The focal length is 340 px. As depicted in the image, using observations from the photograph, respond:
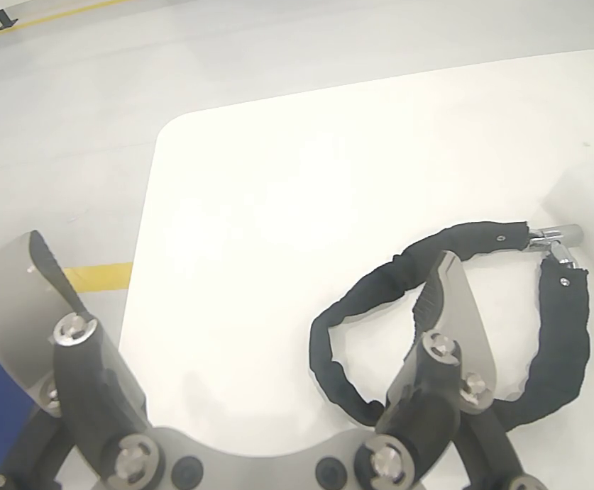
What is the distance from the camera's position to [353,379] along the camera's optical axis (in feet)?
0.944

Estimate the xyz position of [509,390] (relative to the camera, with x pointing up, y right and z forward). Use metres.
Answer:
(-0.112, 0.163, 0.271)

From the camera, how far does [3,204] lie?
1.358 m

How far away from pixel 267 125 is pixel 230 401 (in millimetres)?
351

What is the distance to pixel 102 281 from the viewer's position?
108.7 cm

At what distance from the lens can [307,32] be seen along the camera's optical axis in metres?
1.863

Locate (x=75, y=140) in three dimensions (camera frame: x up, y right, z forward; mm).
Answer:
(513, -1083, 1539)

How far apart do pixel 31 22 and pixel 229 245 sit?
3.453 meters

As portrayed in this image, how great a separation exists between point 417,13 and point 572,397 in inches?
86.02

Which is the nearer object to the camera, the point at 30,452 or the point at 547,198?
the point at 30,452

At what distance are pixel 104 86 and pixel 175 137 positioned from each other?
5.726ft

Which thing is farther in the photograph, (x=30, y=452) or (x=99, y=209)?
(x=99, y=209)

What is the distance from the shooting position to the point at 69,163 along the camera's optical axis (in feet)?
4.766

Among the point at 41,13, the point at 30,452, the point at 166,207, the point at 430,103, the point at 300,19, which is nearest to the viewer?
the point at 30,452

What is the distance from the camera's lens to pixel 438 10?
6.105ft

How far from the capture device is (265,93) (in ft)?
5.269

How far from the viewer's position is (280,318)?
0.322 meters

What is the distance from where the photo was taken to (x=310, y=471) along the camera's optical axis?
0.209 ft

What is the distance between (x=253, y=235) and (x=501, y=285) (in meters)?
0.242

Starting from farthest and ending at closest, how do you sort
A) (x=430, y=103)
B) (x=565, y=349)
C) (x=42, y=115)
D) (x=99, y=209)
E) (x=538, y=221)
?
(x=42, y=115) > (x=99, y=209) > (x=430, y=103) > (x=538, y=221) > (x=565, y=349)

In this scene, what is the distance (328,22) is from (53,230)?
1.792 meters

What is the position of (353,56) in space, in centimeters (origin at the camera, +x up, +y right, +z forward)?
(94.8, 28.6, 170.7)
